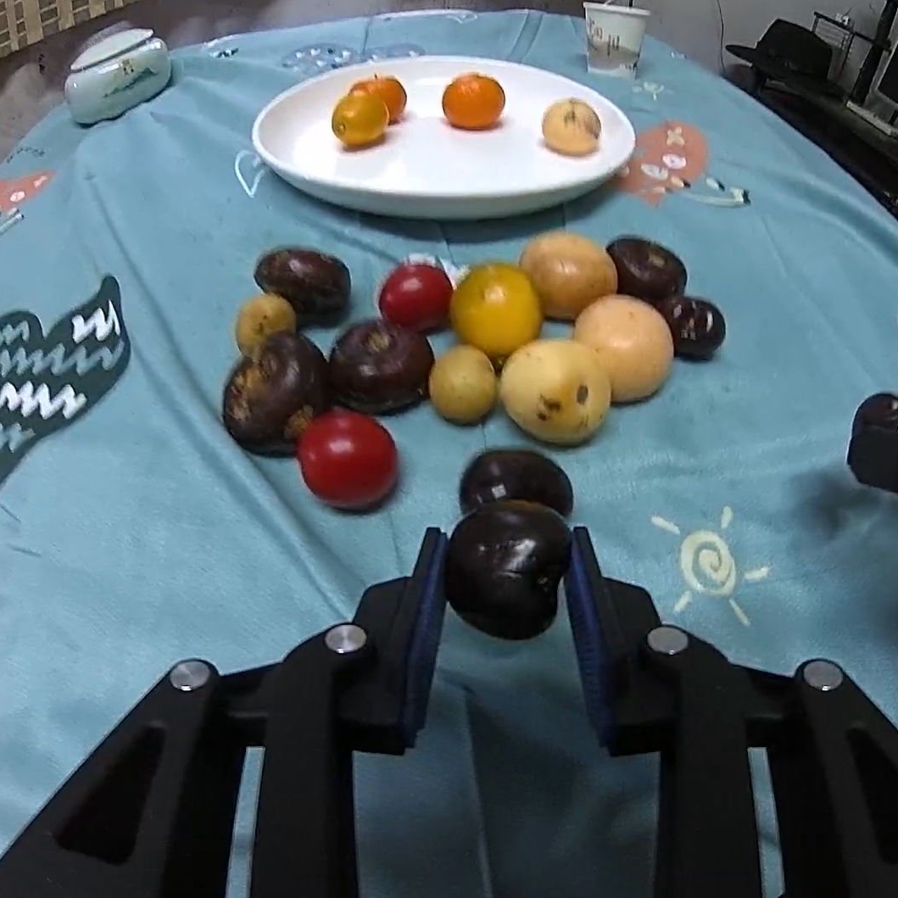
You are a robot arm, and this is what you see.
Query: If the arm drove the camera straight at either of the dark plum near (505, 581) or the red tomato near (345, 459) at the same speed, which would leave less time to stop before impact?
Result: The dark plum.
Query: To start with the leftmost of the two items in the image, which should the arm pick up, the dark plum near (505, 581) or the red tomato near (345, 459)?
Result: The red tomato.
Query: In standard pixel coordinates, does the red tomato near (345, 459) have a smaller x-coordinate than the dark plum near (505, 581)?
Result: Yes.
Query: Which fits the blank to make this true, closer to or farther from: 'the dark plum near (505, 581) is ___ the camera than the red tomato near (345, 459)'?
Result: Closer to.
